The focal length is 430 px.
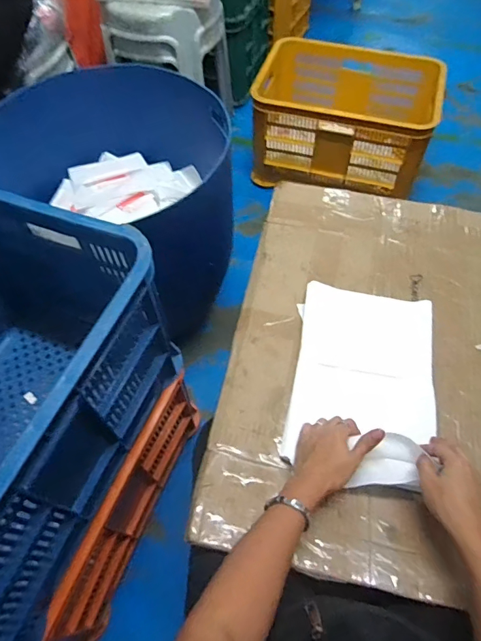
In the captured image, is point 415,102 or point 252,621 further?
point 415,102

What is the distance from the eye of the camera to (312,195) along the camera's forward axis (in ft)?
2.89

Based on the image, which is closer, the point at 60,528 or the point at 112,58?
the point at 60,528

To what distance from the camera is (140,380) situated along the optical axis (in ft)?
2.04

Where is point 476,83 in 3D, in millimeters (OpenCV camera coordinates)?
(1026, -1032, 1863)

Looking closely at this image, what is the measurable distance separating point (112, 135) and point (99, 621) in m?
1.02

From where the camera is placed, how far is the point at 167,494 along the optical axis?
3.016 ft

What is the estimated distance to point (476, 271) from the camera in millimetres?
764

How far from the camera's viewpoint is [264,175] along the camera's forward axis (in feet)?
4.54

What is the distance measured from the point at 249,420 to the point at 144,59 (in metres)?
1.02

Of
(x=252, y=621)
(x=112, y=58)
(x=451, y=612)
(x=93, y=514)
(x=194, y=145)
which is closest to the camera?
(x=252, y=621)

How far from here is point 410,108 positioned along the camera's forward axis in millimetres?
1337

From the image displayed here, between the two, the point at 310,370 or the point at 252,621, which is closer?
the point at 252,621

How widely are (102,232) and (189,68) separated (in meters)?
0.83

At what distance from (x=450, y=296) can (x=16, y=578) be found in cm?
74.4

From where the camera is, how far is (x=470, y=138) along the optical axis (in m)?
1.55

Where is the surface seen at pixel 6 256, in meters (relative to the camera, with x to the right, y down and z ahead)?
(-0.372, -0.102, 0.680)

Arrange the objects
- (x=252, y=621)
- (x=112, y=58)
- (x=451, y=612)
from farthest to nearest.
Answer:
(x=112, y=58), (x=451, y=612), (x=252, y=621)

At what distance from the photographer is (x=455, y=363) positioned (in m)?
0.68

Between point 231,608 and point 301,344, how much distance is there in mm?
386

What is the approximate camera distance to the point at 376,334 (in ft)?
2.28

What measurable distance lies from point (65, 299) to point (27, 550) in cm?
41.5

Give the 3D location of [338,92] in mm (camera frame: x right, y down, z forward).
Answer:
(323, -755, 1414)
